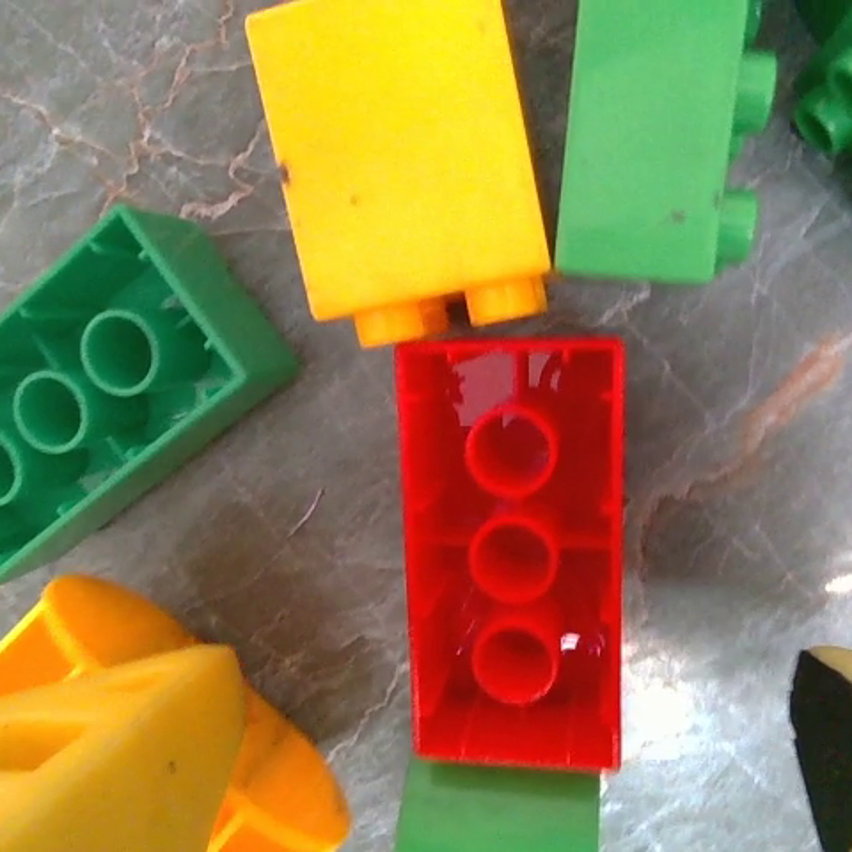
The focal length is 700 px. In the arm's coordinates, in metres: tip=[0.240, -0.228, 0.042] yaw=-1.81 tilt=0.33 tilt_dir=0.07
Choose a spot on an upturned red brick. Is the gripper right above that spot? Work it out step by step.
Upturned red brick: at (510, 551)
Where the gripper would land: (515, 646)
Offset right in the image ~ 0.000 m
Offset up in the image ~ 0.014 m
Image right, in the arm's axes = (cos(yaw), sin(yaw)) = (cos(-1.81), sin(-1.81)) = (-0.237, -0.972)
Image up, in the arm's axes = (-sin(yaw), cos(yaw)) = (0.972, -0.237)
Move = offset right * image right + offset up * image up = 0.000 * (-0.237, -0.972) + 0.014 * (0.972, -0.237) = (0.014, -0.003) m
Goal = tip + move = (0.240, -0.228) + (0.014, -0.003) = (0.254, -0.231) m
Length of the move = sqrt(0.014**2 + (-0.003)**2) = 0.014 m
Lined up (within 0.02 m)? 0.014 < 0.02, so yes
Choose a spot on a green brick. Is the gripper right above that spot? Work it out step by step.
Green brick: at (89, 400)
Where the gripper would land: (515, 646)
Offset right in the image ~ -0.065 m
Offset up in the image ~ 0.038 m
Image right, in the arm's axes = (cos(yaw), sin(yaw)) = (cos(-1.81), sin(-1.81)) = (-0.237, -0.972)
Image up, in the arm's axes = (-sin(yaw), cos(yaw)) = (0.972, -0.237)
Move = offset right * image right + offset up * image up = -0.065 * (-0.237, -0.972) + 0.038 * (0.972, -0.237) = (0.052, 0.054) m
Goal = tip + move = (0.240, -0.228) + (0.052, 0.054) = (0.292, -0.174) m
Length of the move = sqrt(0.052**2 + 0.054**2) = 0.075 m
Lined up (within 0.02 m)? 0.075 >= 0.02, so no
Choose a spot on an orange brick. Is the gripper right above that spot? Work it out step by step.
Orange brick: at (403, 153)
Where the gripper would land: (515, 646)
Offset right in the image ~ -0.011 m
Offset up in the image ~ 0.068 m
Image right, in the arm's axes = (cos(yaw), sin(yaw)) = (cos(-1.81), sin(-1.81)) = (-0.237, -0.972)
Image up, in the arm's axes = (-sin(yaw), cos(yaw)) = (0.972, -0.237)
Move = offset right * image right + offset up * image up = -0.011 * (-0.237, -0.972) + 0.068 * (0.972, -0.237) = (0.069, -0.005) m
Goal = tip + move = (0.240, -0.228) + (0.069, -0.005) = (0.309, -0.233) m
Length of the move = sqrt(0.069**2 + (-0.005)**2) = 0.069 m
Lined up (within 0.02 m)? 0.069 >= 0.02, so no
